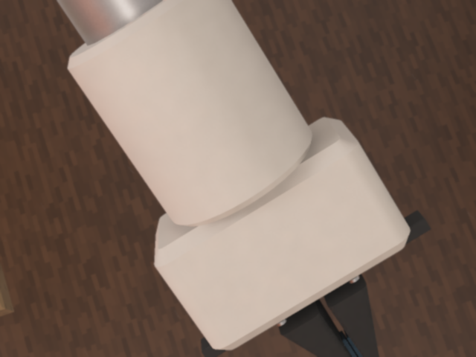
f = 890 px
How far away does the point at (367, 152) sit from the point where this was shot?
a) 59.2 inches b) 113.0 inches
a)
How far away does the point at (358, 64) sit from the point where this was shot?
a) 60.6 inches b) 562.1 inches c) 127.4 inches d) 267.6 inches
a)
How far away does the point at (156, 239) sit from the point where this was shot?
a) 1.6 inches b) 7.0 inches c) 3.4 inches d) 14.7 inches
d)
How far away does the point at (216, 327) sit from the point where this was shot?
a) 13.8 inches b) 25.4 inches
a)
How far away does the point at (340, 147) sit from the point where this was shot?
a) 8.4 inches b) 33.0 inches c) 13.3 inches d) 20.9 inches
c)
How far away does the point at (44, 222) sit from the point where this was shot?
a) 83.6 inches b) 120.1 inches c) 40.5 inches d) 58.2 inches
d)
